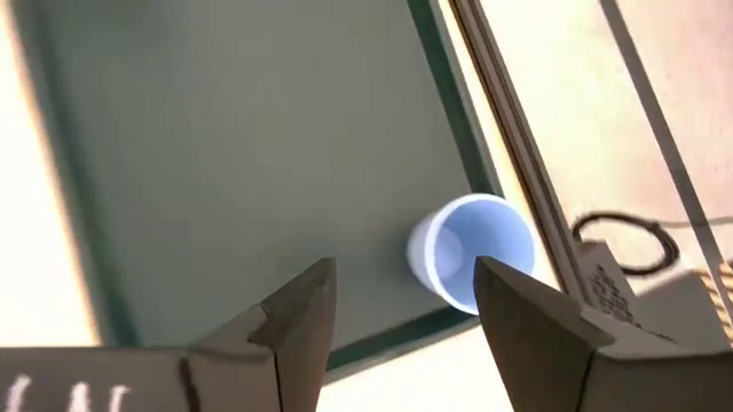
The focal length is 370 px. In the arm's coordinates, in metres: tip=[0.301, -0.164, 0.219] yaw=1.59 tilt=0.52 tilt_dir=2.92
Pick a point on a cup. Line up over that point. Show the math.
Cup: at (477, 228)
Spot straight below the gripper: (346, 265)
Offset right in the image ≈ 0.095 m
Offset up in the image ≈ 0.029 m
Image right, in the arm's axes = (cos(yaw), sin(yaw)) = (cos(1.59), sin(1.59)) = (-0.019, 1.000)
Image up, in the arm's axes = (-sin(yaw), cos(yaw)) = (-1.000, -0.019)
Move = offset right × image right + offset up × image up = 0.095 × (-0.019, 1.000) + 0.029 × (-1.000, -0.019) = (-0.031, 0.094) m
Target = tip + move = (0.301, -0.164) + (-0.031, 0.094) = (0.270, -0.070) m
Distance to move = √((-0.031)² + 0.094²) = 0.099 m
Lined up to begin with (within 0.02 m)? 0.099 ≥ 0.02, so no
